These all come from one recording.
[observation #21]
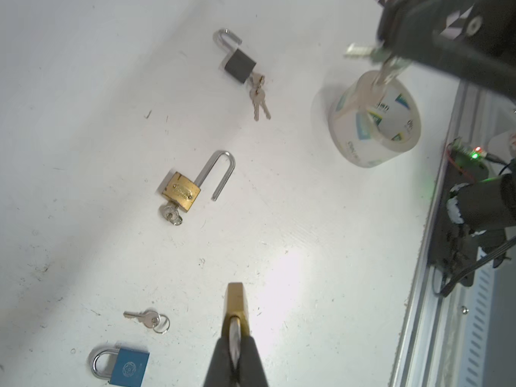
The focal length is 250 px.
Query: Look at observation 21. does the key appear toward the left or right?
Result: left
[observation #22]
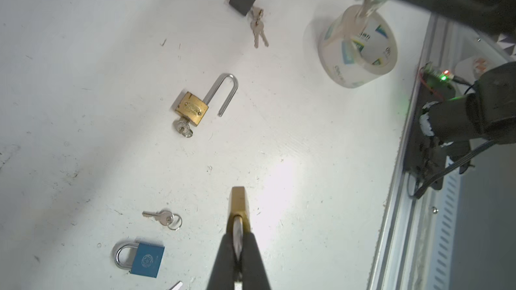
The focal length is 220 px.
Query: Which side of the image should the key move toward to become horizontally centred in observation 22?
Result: right
